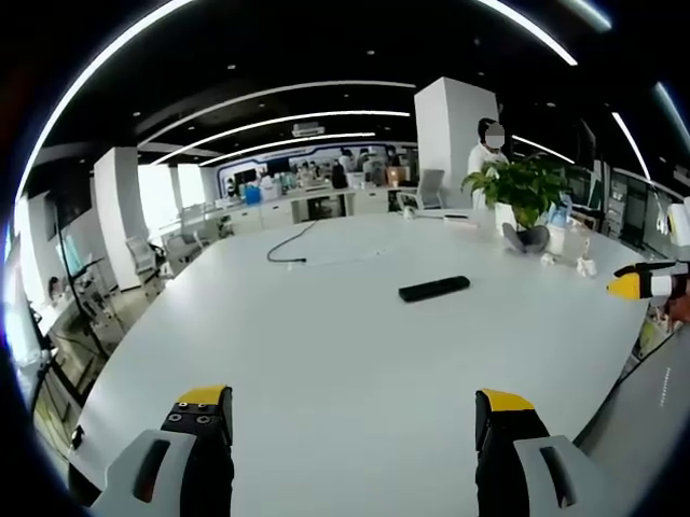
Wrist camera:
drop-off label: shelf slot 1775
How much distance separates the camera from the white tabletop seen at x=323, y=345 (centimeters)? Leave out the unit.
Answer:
32.1
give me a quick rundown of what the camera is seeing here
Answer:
It's a wide fisheye view of an open-plan office with a black ceiling and long strip lights, looking across a big white table. Two yellow-tipped gripper fingers show at the bottom edge, and another yellow-tipped device is at the right. People and cluttered desks are visible in the background.
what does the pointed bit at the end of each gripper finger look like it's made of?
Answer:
Probably plastic or rubber
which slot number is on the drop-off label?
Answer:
1775
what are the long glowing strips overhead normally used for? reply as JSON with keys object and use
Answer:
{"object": "ceiling strip light", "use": "lighting the room"}
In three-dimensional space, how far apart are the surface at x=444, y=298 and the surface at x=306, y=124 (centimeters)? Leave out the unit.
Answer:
633.5
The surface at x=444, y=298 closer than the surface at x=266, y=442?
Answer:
nope
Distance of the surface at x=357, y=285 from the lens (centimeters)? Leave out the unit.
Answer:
47.3
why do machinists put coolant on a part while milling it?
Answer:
It carries away heat and chips and reduces friction, so the cutter lasts longer and the finish is better.
